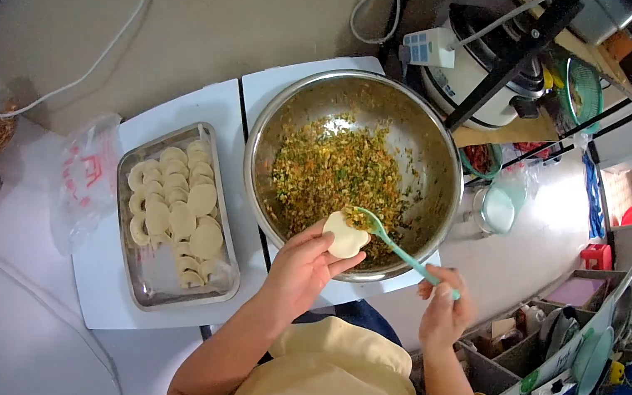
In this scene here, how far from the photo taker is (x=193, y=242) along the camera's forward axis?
0.44 metres

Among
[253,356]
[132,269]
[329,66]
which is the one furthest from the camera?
[329,66]

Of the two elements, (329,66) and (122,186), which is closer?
(122,186)

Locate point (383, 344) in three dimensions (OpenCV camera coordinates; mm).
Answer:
(114, 241, 363)

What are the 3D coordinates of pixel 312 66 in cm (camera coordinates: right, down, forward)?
(-0.7, -32.0, 56.2)

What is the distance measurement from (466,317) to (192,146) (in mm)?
1454

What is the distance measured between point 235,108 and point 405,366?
61.3 centimetres

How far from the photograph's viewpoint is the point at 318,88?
0.42 meters

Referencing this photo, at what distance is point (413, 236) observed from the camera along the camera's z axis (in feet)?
1.38

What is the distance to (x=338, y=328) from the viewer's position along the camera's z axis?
362mm

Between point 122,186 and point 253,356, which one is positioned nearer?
point 253,356

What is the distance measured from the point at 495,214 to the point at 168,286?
151.3 cm

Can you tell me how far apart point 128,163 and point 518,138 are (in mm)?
931

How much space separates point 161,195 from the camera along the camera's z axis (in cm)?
46.1

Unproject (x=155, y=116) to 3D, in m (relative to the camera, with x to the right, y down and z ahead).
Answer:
(-0.385, -0.207, 0.509)

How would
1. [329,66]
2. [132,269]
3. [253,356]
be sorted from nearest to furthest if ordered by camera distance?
[253,356] → [132,269] → [329,66]

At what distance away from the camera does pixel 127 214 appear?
0.44 meters

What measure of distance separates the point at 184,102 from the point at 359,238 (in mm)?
504

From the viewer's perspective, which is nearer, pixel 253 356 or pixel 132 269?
pixel 253 356

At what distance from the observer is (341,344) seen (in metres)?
0.34

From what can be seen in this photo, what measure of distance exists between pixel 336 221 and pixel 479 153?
0.87m

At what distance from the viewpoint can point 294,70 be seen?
0.55 metres

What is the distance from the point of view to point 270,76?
54.4 cm
